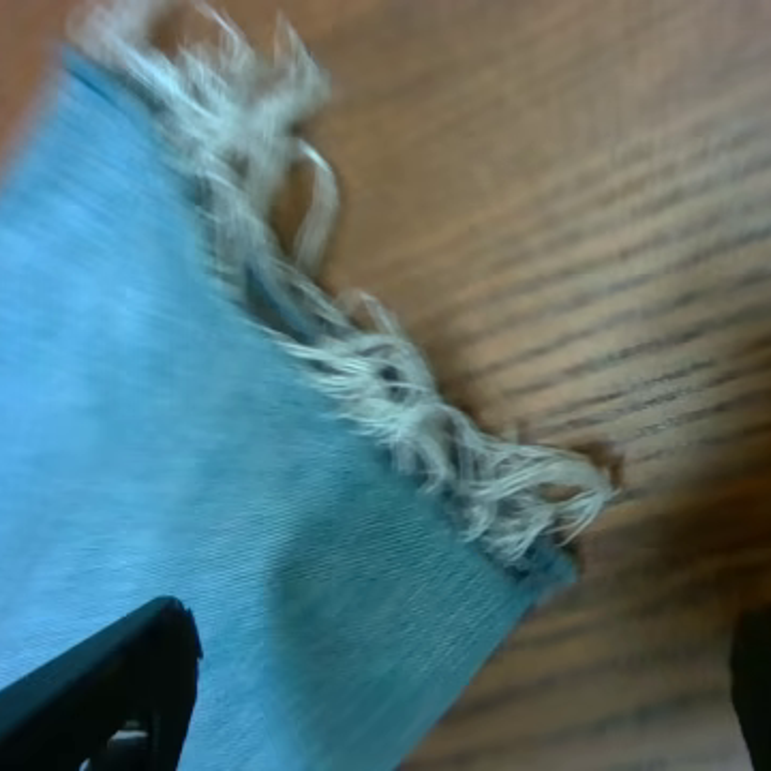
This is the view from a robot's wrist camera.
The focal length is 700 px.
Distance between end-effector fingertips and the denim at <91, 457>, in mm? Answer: 104
